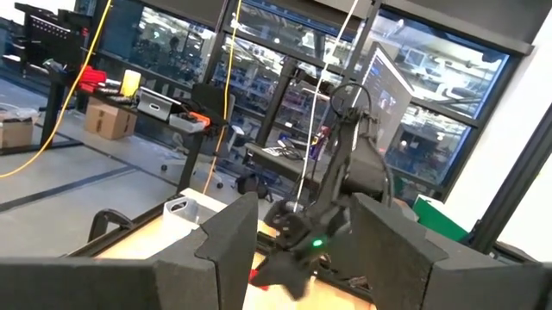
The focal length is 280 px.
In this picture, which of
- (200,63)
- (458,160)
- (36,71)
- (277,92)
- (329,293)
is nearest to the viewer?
(329,293)

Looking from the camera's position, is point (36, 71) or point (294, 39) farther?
point (294, 39)

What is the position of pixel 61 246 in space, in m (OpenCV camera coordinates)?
(-1.267, 0.521, 1.608)

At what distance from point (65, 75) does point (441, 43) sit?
3.618 meters

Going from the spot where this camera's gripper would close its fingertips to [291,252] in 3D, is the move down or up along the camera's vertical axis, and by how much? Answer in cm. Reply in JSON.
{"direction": "down", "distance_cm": 12.9}

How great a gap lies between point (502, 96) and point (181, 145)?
12.439 feet

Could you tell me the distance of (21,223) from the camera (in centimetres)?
167.2

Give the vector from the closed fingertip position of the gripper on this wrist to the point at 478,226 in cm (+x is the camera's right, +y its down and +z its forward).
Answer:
(44.5, 13.9, 52.0)

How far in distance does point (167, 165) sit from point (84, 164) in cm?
83.1

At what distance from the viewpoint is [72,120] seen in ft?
11.536

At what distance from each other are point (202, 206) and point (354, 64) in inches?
120.49

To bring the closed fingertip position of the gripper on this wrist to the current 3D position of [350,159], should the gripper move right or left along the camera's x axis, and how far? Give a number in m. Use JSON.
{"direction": "right", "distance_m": 0.103}

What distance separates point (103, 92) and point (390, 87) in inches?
77.81

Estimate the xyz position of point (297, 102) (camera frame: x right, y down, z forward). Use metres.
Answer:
(0.222, -0.658, 3.349)

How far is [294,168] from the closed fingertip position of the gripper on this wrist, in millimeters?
1016

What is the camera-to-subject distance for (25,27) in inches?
78.52

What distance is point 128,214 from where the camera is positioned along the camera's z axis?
7.017 ft

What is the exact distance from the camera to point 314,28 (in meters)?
3.342

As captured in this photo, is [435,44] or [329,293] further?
[435,44]

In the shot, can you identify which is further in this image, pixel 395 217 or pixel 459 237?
pixel 459 237

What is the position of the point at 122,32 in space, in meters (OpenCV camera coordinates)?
(-2.060, -1.652, 3.630)

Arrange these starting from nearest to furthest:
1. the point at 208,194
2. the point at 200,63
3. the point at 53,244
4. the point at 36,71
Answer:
the point at 53,244
the point at 36,71
the point at 208,194
the point at 200,63

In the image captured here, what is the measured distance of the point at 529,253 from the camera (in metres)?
2.648

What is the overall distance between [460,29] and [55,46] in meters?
3.642

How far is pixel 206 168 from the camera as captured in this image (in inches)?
131.60

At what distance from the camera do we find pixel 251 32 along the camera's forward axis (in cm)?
347.6

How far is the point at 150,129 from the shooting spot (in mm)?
3744
